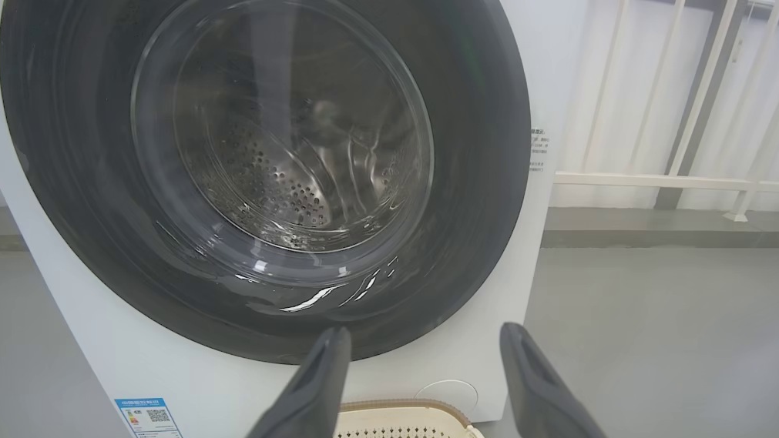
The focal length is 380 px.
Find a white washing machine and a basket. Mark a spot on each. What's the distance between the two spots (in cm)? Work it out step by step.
White washing machine: at (256, 152), depth ≈ 42.8 cm
Basket: at (410, 437), depth ≈ 54.8 cm
Offset across the image ≈ 40.7 cm
Depth offset = 54.8 − 42.8 = 12.0 cm
Distance = √(offset across the image² + depth offset²) = √(40.7² + 12.0²) = 42.4 cm
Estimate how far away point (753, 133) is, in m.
1.30
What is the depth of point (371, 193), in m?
0.46
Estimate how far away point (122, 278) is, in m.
0.39
